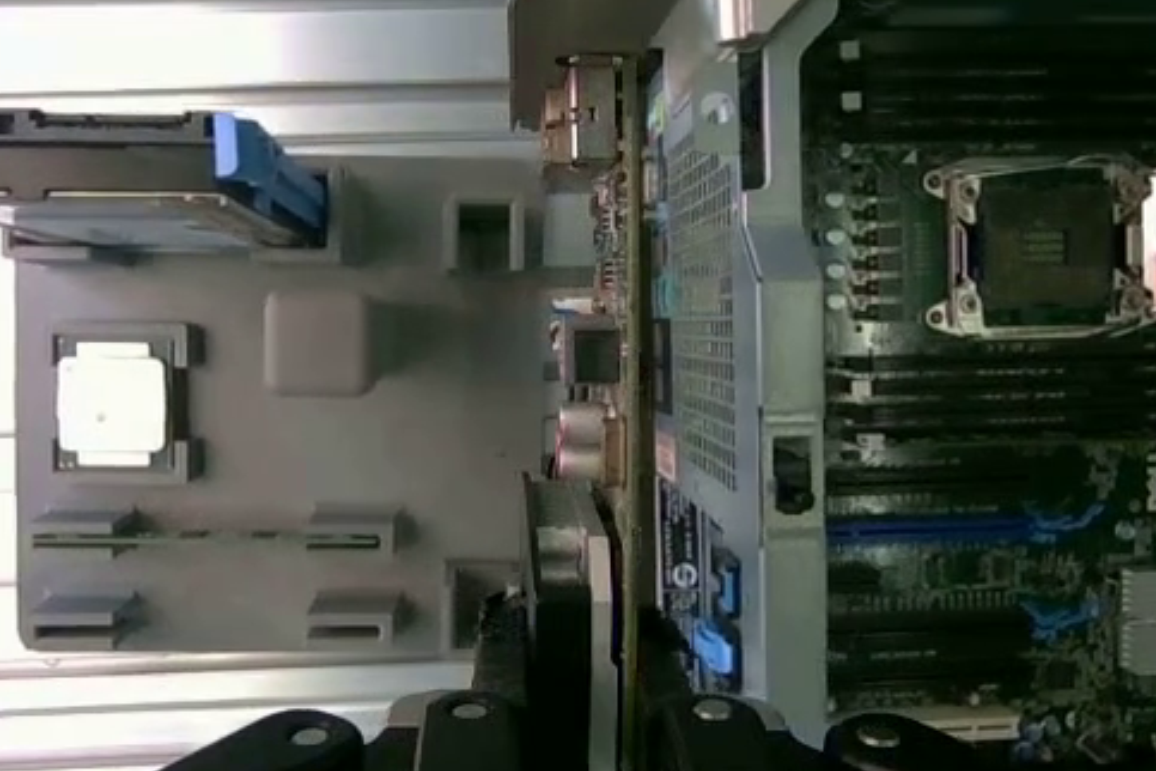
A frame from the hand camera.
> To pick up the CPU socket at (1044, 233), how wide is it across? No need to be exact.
~0.08 m
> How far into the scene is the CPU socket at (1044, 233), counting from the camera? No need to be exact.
~0.39 m
